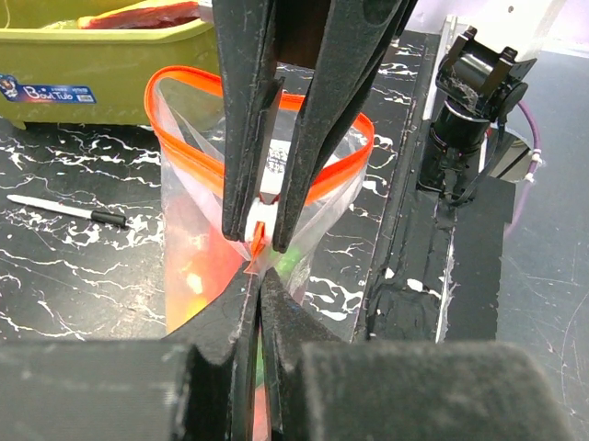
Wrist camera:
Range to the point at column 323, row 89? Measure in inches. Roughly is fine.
4 inches
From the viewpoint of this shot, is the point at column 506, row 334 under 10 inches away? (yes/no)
no
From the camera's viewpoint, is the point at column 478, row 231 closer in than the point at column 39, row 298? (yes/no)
no
